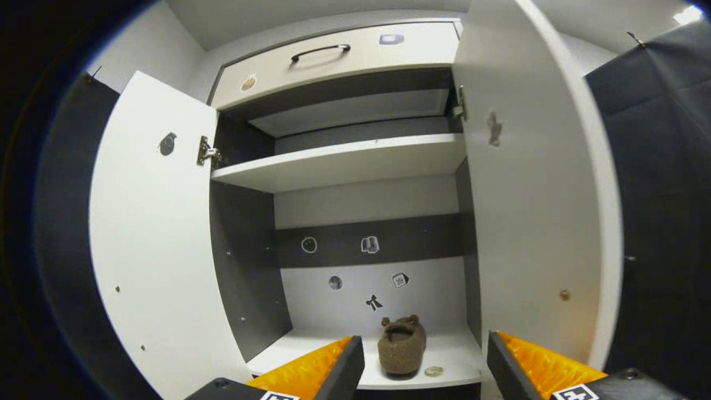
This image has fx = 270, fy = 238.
(1) Guess how far the shelf slipper at 401,345 is from the lens. Answer in cm.
Solution: 38.2
(2) What is the distance between the camera and the shoe cabinet at 354,159? Answer in cm.
Solution: 45.9
(3) Which has the larger distance to the camera, the spot at 306,103 or the spot at 393,242?
Solution: spot at 393,242
(4) Please tell me the depth of the spot at 524,301 as seen from the camera. Answer in cm.
Solution: 17.5
(5) Find the distance between the spot at 491,146 and the camera. Answer in cm.
Solution: 25.6
(6) Please compute the straight-line distance between the shoe cabinet at 354,159 and the shelf slipper at 401,345. Answer in cm.
Solution: 38.2
(7) Not the pixel distance, the real one: how far is the spot at 524,301 from the spot at 491,146? Answer in cm.
Solution: 19.0
